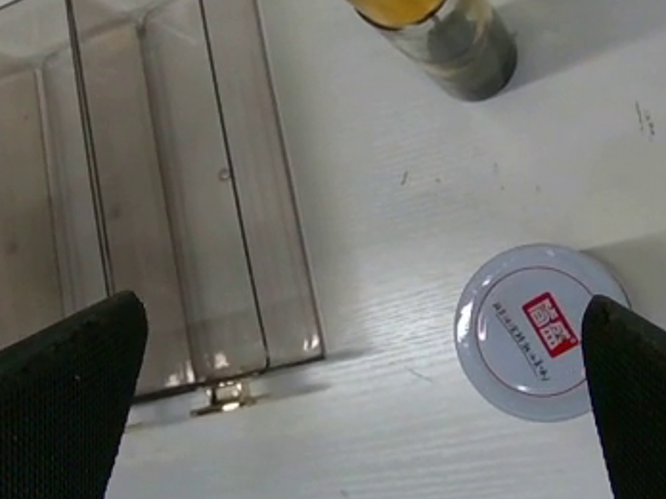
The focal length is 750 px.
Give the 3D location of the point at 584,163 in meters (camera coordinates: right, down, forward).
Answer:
(0.117, -0.040, 0.340)

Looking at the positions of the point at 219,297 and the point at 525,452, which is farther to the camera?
the point at 219,297

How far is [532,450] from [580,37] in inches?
7.67

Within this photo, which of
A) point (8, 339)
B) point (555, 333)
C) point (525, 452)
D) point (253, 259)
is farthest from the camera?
point (8, 339)

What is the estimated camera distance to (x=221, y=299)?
41.7cm

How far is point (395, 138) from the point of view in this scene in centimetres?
38.0

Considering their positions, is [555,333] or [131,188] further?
[131,188]

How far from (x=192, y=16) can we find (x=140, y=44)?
0.04 meters

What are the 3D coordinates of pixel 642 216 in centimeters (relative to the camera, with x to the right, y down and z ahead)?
(14.0, -1.5, 32.9)

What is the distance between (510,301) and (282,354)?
6.72 inches

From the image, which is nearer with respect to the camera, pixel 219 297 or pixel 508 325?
pixel 508 325

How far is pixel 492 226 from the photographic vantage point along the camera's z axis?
357 mm

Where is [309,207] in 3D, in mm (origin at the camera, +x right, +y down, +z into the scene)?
(-12, -22, 398)

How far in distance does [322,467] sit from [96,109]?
24.9 cm

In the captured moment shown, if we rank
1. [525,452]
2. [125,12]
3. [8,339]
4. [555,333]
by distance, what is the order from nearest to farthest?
[555,333] → [525,452] → [125,12] → [8,339]

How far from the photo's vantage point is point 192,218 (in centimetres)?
42.8

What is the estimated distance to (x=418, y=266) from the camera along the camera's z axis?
1.219ft

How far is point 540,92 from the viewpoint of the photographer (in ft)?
1.15

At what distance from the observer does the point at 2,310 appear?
482 millimetres

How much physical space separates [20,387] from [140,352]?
0.05 meters

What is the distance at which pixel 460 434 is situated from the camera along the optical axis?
0.36 meters

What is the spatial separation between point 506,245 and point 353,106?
10.9 centimetres

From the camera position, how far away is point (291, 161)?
1.326 ft
